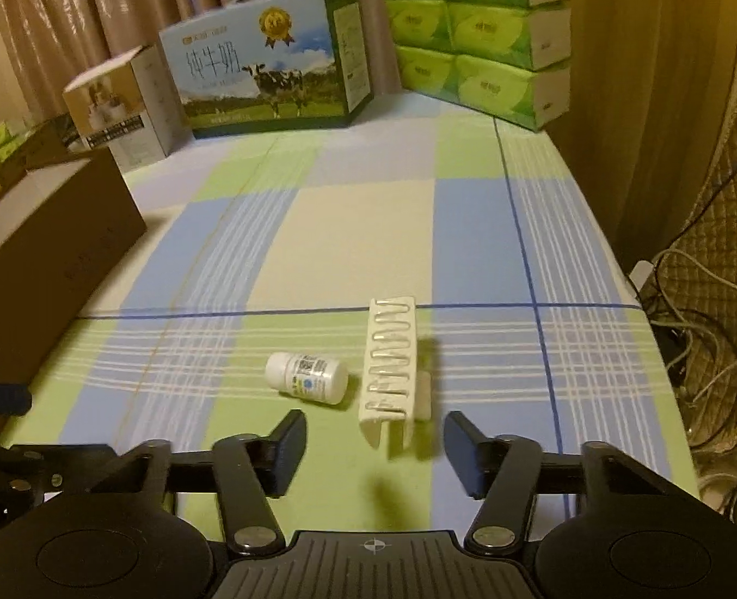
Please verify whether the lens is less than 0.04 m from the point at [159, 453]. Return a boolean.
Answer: False
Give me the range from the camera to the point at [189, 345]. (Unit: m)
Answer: 0.300 m
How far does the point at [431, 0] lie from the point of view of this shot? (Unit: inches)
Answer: 17.0 in
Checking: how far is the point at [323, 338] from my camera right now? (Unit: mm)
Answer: 286 mm
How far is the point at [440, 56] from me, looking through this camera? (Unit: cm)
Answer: 49.7 cm
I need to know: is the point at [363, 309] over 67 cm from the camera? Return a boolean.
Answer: False
